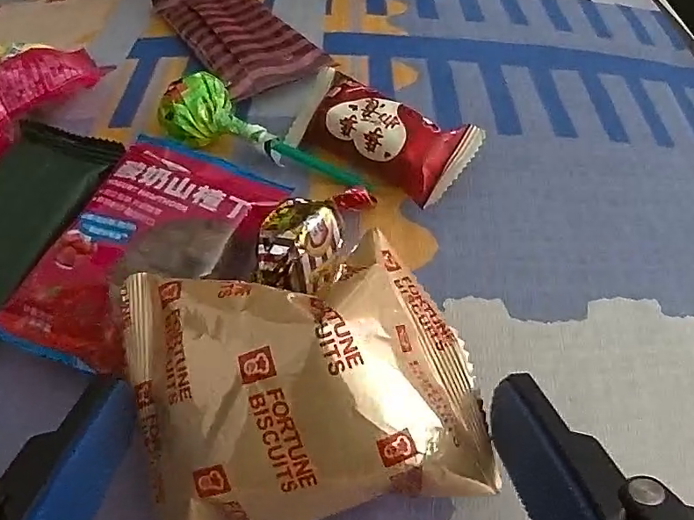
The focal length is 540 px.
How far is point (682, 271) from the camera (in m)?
0.148
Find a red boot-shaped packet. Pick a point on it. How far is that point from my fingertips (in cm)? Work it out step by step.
Where the fingertips would meet: pixel (317, 377), depth ~ 12.9 cm
Red boot-shaped packet: pixel (350, 120), depth ~ 16.6 cm
Forward = object depth - fingertip depth = 16.6 - 12.9 = 3.7 cm
Right of the fingertips ~ 1.1 cm
Down from the fingertips ~ -7.0 cm
Distance = sqrt(forward**2 + right**2 + down**2) = sqrt(3.7**2 + 1.1**2 + (-7.0)**2) = 8.0 cm
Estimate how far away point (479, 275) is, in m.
0.151
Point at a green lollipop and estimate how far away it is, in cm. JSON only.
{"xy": [195, 108], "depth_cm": 17.1}
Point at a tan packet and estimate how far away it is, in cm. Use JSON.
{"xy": [283, 410], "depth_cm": 9.8}
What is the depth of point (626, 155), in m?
0.180
